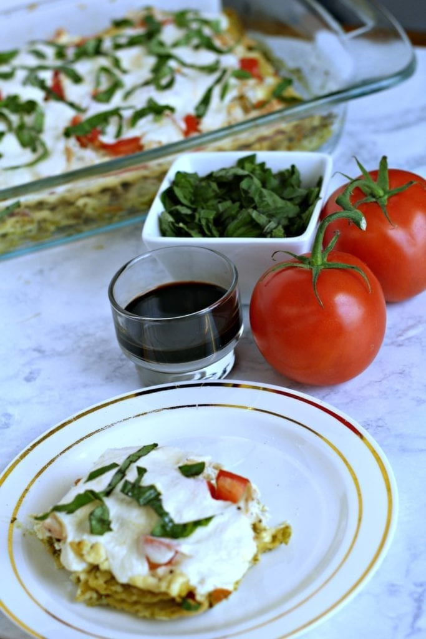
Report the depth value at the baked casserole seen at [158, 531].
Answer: The baked casserole seen at [158, 531] sits about 44.4 centimetres away.
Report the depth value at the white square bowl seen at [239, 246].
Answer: The white square bowl seen at [239, 246] sits about 57.7 centimetres away.
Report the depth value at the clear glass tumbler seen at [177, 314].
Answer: The clear glass tumbler seen at [177, 314] sits about 55.3 centimetres away.
